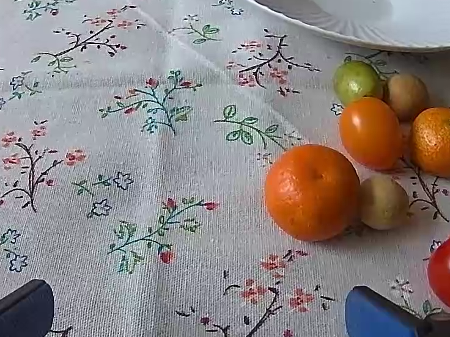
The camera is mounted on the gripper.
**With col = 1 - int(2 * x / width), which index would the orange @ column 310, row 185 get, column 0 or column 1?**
Column 0

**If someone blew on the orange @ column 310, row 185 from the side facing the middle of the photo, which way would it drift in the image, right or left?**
Right

